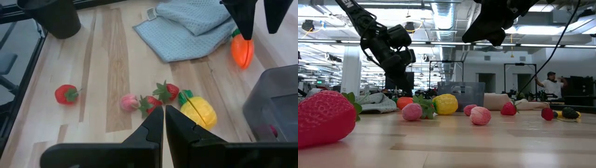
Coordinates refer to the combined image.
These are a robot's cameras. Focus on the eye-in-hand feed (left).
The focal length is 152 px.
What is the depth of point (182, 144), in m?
0.067
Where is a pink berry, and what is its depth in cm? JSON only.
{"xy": [128, 102], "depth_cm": 25.9}
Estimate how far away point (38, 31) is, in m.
0.425
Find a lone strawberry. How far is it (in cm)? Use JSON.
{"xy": [66, 94], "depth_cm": 27.5}
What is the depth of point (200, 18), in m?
0.338
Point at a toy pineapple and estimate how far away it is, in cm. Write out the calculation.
Location: (199, 111)
Endpoints: (178, 95), (216, 122)
Apparent size = √((216 - 178)² + (122 - 95)²) = 47 px
Actual size ≈ 7.1 cm
Depth = focal length · actual size / apparent size = 152 · 7.1 / 47 = 23.0 cm
